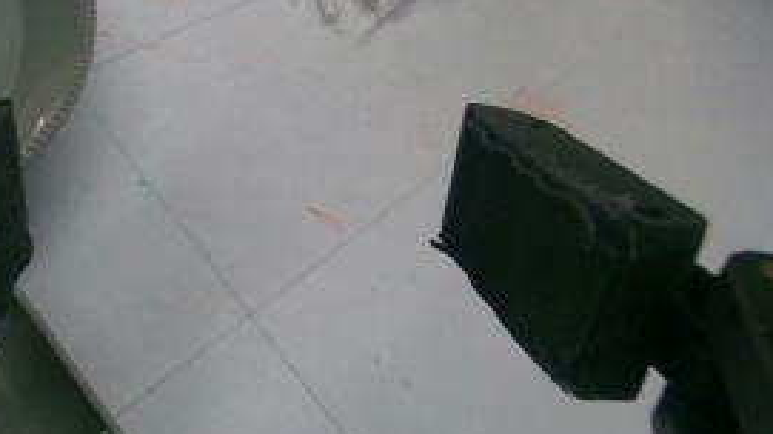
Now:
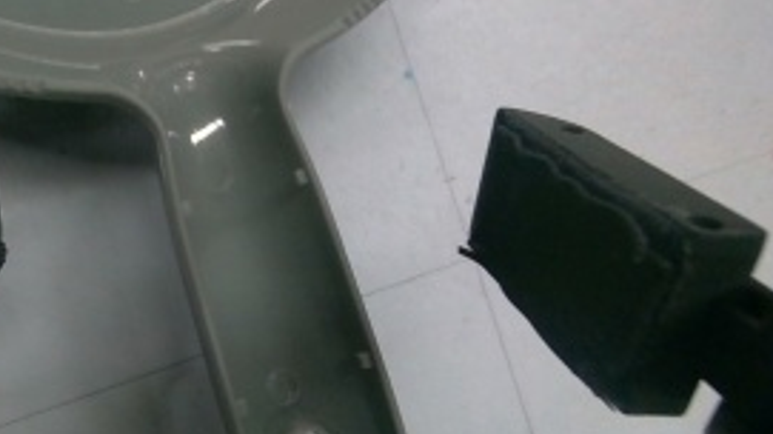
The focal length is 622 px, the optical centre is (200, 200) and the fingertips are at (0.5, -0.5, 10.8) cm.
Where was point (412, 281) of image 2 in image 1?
[198, 357]
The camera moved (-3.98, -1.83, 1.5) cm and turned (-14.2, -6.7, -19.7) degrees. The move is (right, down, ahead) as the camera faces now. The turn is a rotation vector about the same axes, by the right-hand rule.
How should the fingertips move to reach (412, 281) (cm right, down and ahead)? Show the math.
Match in image 1: (198, 357)
Lens distortion: small
Corrected for the turn = (198, 357) rotated by (14.2, 6.7, 19.7) degrees = (243, 205)
Shift in x = 243 - 412 = -169 px
Pixels from centre = 243 - 200 = 43 px
Depth = (focal length × move right - pixels from centre × move ahead) / shift = (622 × (-3.98) - 43 × 1.5) / (-169) = (-2475.56 - 64.5) / (-169) = -2540.06 / (-169) = 15.0 cm
Right of the camera = (x - centre x) × depth / focal length = (412 - 200) × 15.0 / 622 = 5.1 cm
Down from the camera = (y - centre y) × depth / focal length = (281 - 200) × 15.0 / 622 = 2.0 cm
Offset = (right, down, depth) - fingertips = (5.1, 2.0, 15.0) - (0.5, -0.5, 10.8) = (4.6, 2.5, 4.2) cm
If I closed now, would that point be between the fingertips? no
